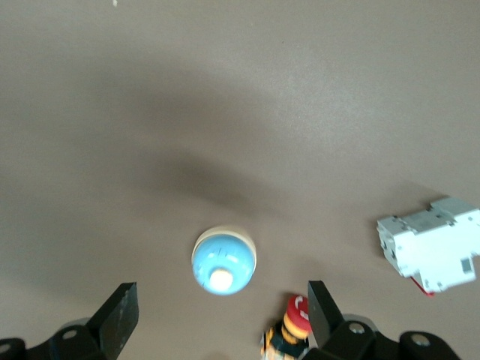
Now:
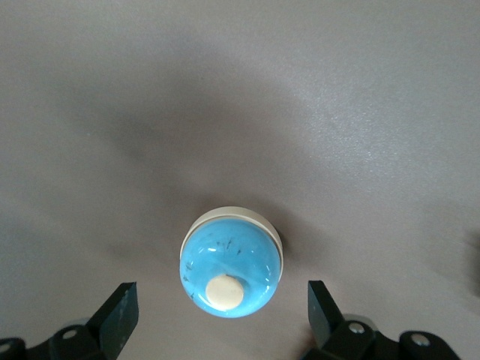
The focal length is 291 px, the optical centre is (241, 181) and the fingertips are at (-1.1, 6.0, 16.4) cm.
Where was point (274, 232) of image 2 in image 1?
[250, 239]
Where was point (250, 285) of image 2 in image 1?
[235, 274]
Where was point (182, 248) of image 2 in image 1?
[193, 255]
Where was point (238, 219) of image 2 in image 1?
[226, 234]
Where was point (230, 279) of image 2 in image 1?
[224, 272]
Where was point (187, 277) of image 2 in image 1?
[198, 275]
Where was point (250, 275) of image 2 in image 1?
[235, 268]
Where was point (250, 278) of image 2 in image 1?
[235, 270]
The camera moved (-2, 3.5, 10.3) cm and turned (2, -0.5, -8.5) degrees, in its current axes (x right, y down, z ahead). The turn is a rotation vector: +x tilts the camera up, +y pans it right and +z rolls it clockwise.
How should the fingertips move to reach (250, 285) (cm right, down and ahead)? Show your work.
Same point in image 1: (235, 274)
Lens distortion: small
Corrected for the turn = (235, 274) rotated by (-2, 0.5, 8.5) degrees = (223, 284)
Shift in x = 223 - 250 = -27 px
Pixels from centre = 223 - 241 = -18 px
Depth = (focal length · move right - pixels from centre · move ahead) / shift = (291 · (-2) - (-18) · 10.3) / (-27) = (-582 - (-185.4)) / (-27) = -396.6 / (-27) = 14.7 cm
Right of the camera = (x - centre x) · depth / focal length = (250 - 241) · 14.7 / 291 = 0.5 cm
Down from the camera = (y - centre y) · depth / focal length = (285 - 181) · 14.7 / 291 = 5.3 cm
Offset = (right, down, depth) - fingertips = (0.5, 5.3, 14.7) - (-1.1, 6.0, 16.4) = (1.6, -0.7, -1.7) cm
Would the fingertips close on that exact spot? yes
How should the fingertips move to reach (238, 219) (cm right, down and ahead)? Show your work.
Same point in image 1: (226, 234)
Lens distortion: small
Corrected for the turn = (226, 234) rotated by (-2, 0.5, 8.5) degrees = (220, 242)
Shift in y = 242 - 219 = 23 px
Pixels from centre = 242 - 181 = 61 px
Depth = (focal length · move down - pixels from centre · move ahead) / shift = (291 · 3.5 - 61 · 10.3) / 23 = (1018.5 - 628.3) / 23 = 390.2 / 23 = 17.0 cm
Right of the camera = (x - centre x) · depth / focal length = (238 - 241) · 17.0 / 291 = -0.2 cm
Down from the camera = (y - centre y) · depth / focal length = (219 - 181) · 17.0 / 291 = 2.2 cm
Offset = (right, down, depth) - fingertips = (-0.2, 2.2, 17.0) - (-1.1, 6.0, 16.4) = (0.9, -3.8, 0.6) cm
Would the fingertips close on that exact spot? no
